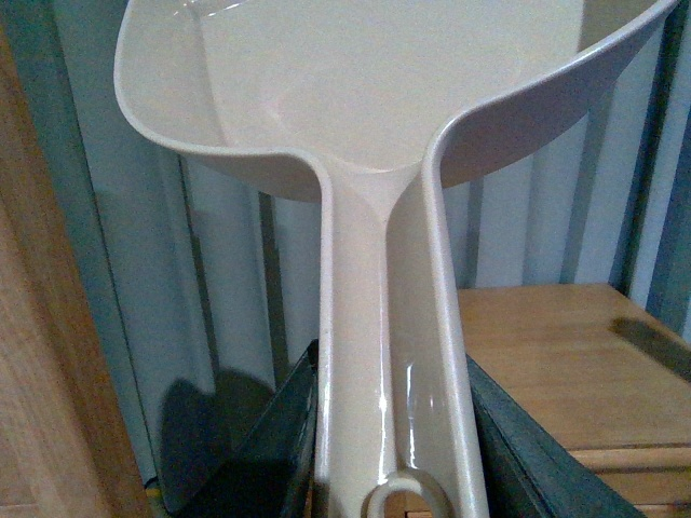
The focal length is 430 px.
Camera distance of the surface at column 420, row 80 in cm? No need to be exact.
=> Around 18 centimetres
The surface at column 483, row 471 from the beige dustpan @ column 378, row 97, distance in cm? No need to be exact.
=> Around 16 centimetres
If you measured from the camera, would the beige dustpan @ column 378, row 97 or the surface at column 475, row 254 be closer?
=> The beige dustpan @ column 378, row 97
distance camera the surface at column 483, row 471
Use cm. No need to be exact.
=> Around 7 centimetres
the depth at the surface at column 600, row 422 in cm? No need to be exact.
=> Around 49 centimetres
